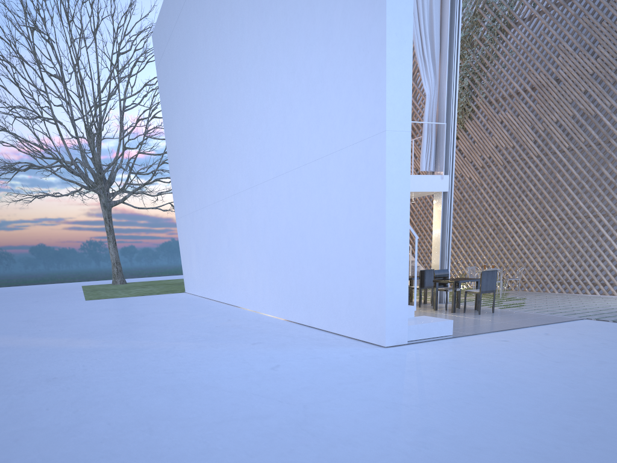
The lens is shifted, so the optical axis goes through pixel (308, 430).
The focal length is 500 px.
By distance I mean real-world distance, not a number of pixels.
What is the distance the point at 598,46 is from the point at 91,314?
692 centimetres

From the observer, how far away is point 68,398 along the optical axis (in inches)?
108

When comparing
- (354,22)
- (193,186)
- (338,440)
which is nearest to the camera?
(338,440)

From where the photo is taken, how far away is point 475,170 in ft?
23.6

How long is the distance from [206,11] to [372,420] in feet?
20.7

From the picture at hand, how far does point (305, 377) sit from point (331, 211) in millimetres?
1799

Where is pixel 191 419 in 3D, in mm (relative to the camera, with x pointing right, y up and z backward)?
(-540, 54, -2282)

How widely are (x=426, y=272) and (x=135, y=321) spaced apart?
11.4 feet

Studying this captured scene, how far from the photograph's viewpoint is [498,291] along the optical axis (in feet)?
23.0

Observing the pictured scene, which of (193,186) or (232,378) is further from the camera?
(193,186)

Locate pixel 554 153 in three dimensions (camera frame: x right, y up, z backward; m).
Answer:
(3.08, 3.48, -6.22)

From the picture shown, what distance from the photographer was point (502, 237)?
7034 millimetres

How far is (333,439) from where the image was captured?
6.41 feet

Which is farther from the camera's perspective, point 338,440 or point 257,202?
point 257,202

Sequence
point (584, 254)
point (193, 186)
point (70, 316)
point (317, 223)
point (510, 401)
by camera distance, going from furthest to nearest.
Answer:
point (193, 186) > point (70, 316) > point (584, 254) > point (317, 223) > point (510, 401)

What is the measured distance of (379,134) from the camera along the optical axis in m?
3.21

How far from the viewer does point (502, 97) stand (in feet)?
21.8

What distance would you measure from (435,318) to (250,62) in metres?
3.32

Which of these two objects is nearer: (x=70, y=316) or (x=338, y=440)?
(x=338, y=440)

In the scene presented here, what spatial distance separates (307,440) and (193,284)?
26.8 ft

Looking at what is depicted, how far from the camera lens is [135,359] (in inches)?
147

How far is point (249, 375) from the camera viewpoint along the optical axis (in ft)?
9.93

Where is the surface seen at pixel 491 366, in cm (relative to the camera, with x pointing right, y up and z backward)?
(108, 38, -293)
